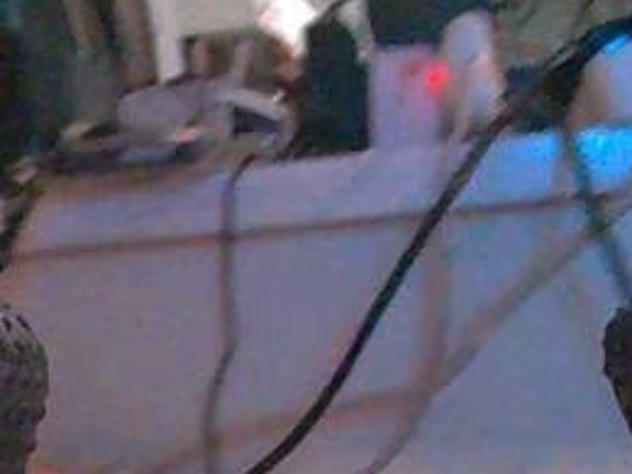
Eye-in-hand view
- depth at the point at (284, 164): 562mm.
- the point at (311, 186) z-depth: 557mm.
- range the point at (167, 443) to the point at (150, 186): 153mm.
- the point at (516, 169) camera range: 534mm.
- the point at (167, 443) camera range: 587mm.
